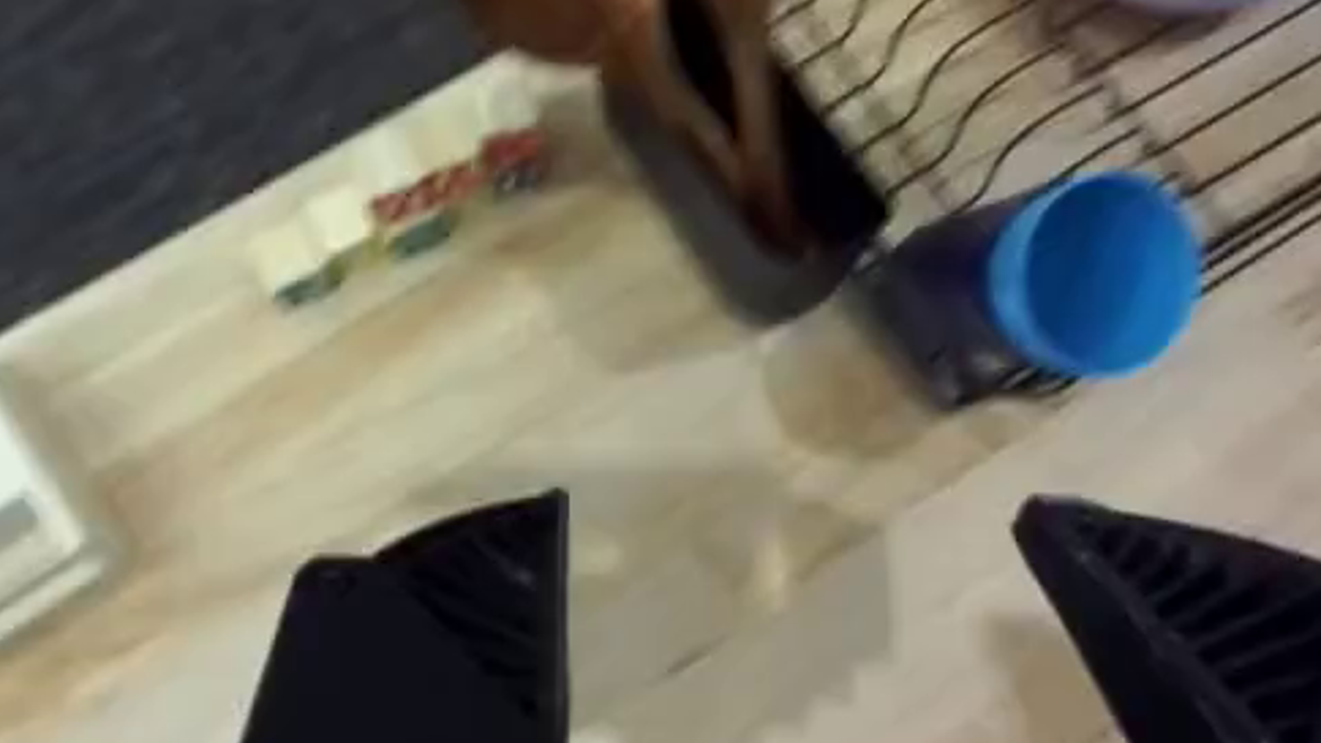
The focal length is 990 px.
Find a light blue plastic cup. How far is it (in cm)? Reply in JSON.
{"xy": [1099, 257], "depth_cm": 41.3}
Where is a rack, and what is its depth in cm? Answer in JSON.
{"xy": [995, 85], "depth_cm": 52.3}
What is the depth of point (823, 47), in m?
0.53
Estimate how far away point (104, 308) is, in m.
0.49
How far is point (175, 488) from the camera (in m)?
0.47
